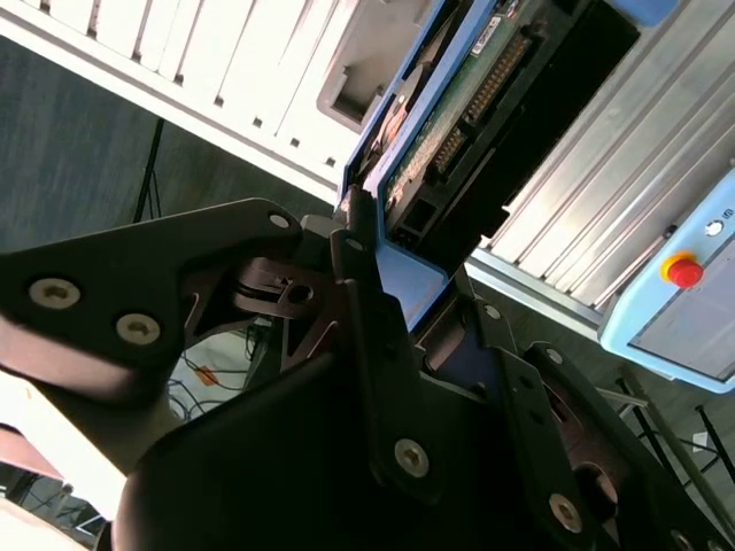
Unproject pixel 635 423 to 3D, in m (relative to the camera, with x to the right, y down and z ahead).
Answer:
(0.978, 0.544, 1.632)

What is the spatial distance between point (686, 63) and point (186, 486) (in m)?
0.518

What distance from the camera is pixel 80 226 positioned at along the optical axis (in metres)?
1.412

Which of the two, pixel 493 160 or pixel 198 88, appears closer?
pixel 493 160

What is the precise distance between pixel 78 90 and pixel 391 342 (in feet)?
4.706

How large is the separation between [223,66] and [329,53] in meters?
0.098

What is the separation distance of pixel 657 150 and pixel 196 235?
1.629 feet

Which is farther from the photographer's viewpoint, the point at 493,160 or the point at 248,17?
the point at 248,17

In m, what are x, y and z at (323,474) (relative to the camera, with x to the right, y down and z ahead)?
(-0.006, 0.029, 0.064)

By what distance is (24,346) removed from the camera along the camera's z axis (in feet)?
0.207

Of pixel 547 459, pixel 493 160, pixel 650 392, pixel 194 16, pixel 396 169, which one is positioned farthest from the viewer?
pixel 650 392

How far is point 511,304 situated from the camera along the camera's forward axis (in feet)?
5.064

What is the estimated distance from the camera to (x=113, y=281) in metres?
0.074

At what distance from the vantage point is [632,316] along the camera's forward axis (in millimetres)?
503

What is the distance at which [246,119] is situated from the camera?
1.439 feet

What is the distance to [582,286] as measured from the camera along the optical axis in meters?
0.532

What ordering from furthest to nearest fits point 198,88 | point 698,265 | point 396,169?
point 698,265 → point 198,88 → point 396,169

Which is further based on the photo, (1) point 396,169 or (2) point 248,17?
(2) point 248,17

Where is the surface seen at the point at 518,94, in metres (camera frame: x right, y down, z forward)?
(0.037, -0.043, 0.109)

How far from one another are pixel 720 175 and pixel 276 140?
454 millimetres

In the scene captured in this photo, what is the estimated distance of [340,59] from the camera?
15.87 inches

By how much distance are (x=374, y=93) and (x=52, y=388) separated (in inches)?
15.56

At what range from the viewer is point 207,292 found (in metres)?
0.095
